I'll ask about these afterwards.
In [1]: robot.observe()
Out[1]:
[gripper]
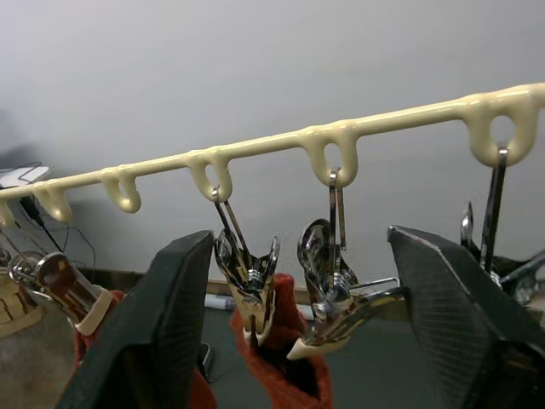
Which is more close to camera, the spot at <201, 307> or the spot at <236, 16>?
spot at <201, 307>
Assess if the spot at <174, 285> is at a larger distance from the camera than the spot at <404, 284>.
no
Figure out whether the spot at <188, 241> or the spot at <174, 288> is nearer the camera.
spot at <174, 288>
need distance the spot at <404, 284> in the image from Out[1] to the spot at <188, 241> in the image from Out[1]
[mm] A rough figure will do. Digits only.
64
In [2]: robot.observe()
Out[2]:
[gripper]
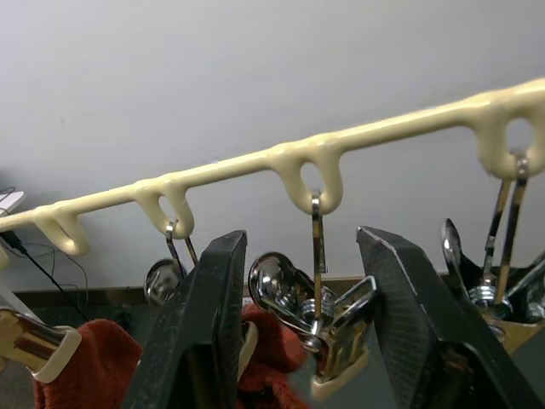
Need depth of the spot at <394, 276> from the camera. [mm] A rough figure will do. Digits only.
77
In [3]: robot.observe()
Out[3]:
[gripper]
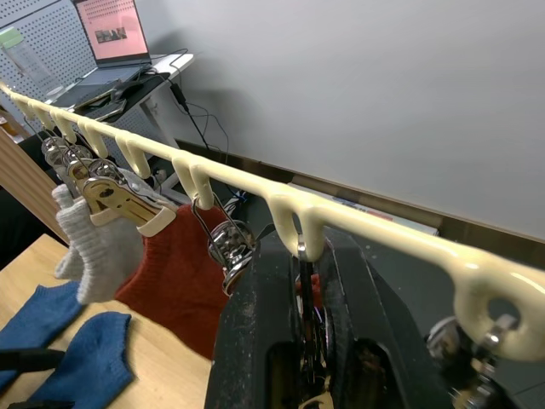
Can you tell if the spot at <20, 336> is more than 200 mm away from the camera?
yes
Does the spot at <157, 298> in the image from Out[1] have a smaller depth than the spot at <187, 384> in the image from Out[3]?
yes
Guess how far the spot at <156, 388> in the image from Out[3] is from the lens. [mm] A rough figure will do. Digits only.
337
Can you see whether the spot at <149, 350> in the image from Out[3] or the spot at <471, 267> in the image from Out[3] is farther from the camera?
spot at <149, 350> in the image from Out[3]
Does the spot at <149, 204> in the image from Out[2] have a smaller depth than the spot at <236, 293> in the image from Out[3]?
no
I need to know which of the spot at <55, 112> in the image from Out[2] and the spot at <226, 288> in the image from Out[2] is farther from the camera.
spot at <55, 112> in the image from Out[2]
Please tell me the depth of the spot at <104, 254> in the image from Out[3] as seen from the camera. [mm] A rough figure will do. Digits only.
201
